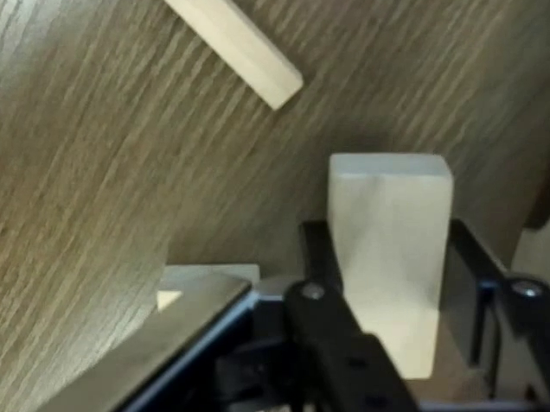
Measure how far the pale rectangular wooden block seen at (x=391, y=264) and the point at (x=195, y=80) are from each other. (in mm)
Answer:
About 69 millimetres, straight-line.
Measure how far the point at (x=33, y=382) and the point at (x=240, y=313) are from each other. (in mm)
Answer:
About 118 millimetres, straight-line.
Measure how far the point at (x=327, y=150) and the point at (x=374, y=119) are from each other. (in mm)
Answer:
About 15 millimetres, straight-line.
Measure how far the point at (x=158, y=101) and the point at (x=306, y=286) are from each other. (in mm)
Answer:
About 69 millimetres, straight-line.
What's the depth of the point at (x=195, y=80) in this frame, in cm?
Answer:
That's 16 centimetres.
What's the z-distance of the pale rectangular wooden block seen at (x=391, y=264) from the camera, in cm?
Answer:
The pale rectangular wooden block seen at (x=391, y=264) sits about 16 centimetres away.
